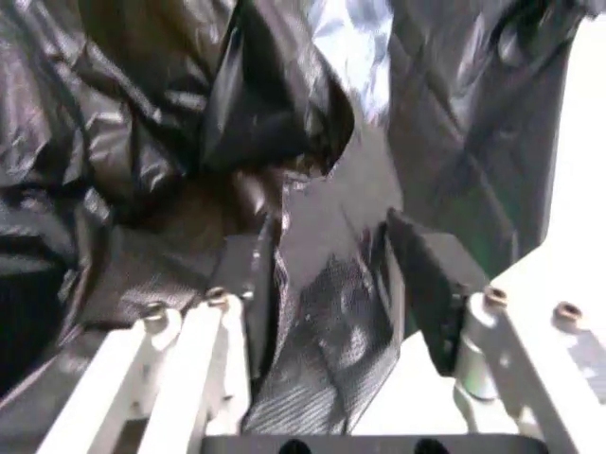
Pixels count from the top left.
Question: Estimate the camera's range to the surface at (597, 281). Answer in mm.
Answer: About 368mm.

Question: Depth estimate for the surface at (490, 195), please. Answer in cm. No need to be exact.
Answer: About 36cm.

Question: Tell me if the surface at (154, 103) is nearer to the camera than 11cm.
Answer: No.

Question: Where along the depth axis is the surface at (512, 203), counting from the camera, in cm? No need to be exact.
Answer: About 35cm.

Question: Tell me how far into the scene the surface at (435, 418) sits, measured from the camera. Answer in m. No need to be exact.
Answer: About 0.50m.

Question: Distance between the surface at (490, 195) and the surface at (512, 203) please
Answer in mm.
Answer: About 24mm.

